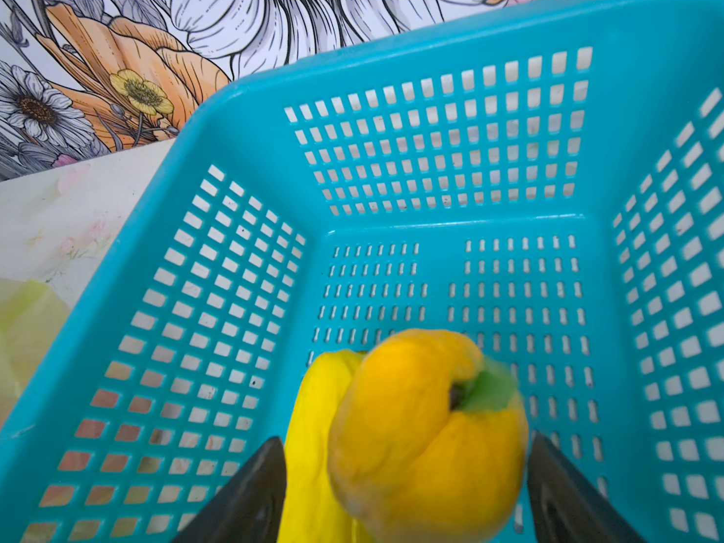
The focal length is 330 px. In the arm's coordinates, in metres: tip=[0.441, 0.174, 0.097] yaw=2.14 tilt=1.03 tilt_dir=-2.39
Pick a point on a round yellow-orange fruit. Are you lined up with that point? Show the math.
Round yellow-orange fruit: pixel (429, 428)
Going straight down, the gripper lands at: (402, 455)
Gap right in the picture: about 0.010 m
Gap up in the picture: about 0.004 m
Picture right, in the arm's axes = (cos(yaw), sin(yaw)) = (cos(2.14), sin(2.14)) = (-0.539, 0.842)
Picture up, in the arm's axes = (-sin(yaw), cos(yaw)) = (-0.842, -0.539)
Move = gap right * picture right + gap up * picture up = 0.010 * (-0.539, 0.842) + 0.004 * (-0.842, -0.539) = (-0.009, 0.006) m
Goal = tip + move = (0.441, 0.174) + (-0.009, 0.006) = (0.432, 0.180) m
Distance to move = sqrt((-0.009)^2 + 0.006^2) = 0.011 m
Lined up (within 0.02 m)? 0.011 < 0.02, so yes
